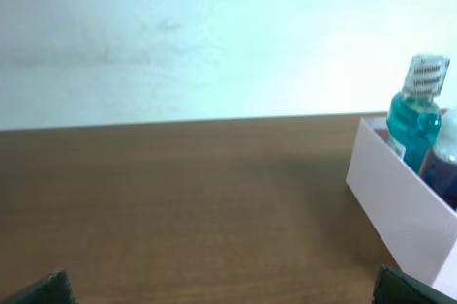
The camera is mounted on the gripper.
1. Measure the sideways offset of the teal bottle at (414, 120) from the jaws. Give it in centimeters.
Close to 17.6 centimeters to the right.
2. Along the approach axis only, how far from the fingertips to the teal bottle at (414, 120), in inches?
8.5 inches along the approach axis.
